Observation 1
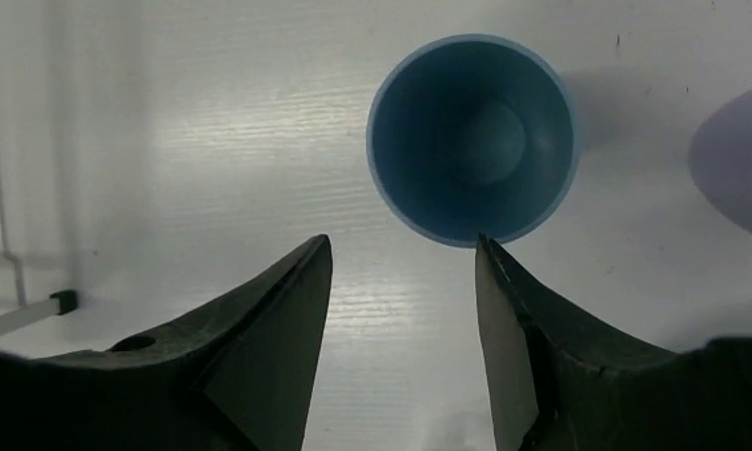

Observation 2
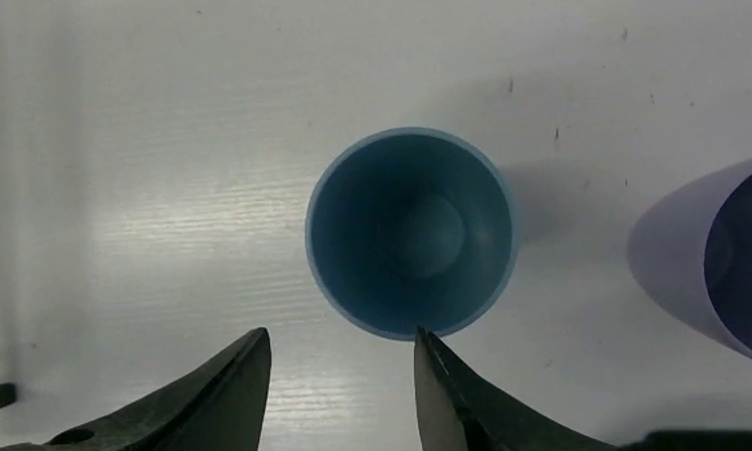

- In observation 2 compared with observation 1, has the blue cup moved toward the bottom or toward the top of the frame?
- toward the bottom
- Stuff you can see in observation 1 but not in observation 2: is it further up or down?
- down
